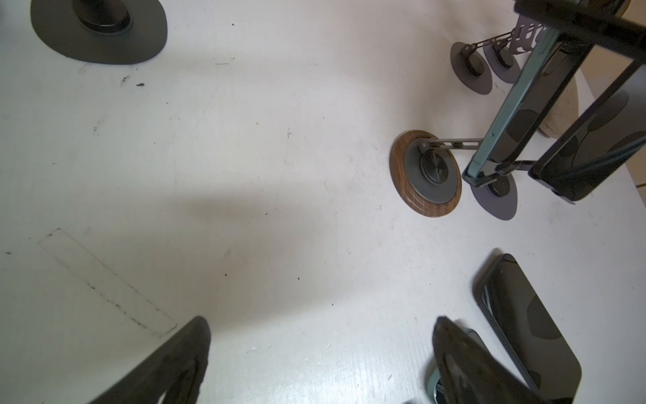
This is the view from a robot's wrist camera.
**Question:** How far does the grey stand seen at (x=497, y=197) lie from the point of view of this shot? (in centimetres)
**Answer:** 27.5 cm

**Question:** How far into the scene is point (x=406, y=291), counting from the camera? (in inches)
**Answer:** 8.0 in

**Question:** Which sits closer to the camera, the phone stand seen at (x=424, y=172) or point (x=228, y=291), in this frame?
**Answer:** point (x=228, y=291)

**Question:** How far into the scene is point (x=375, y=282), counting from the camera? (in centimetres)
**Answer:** 19.5 cm

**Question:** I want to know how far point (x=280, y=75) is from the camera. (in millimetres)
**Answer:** 218 mm

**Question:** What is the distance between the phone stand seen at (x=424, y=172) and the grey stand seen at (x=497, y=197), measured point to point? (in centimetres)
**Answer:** 11.9 cm

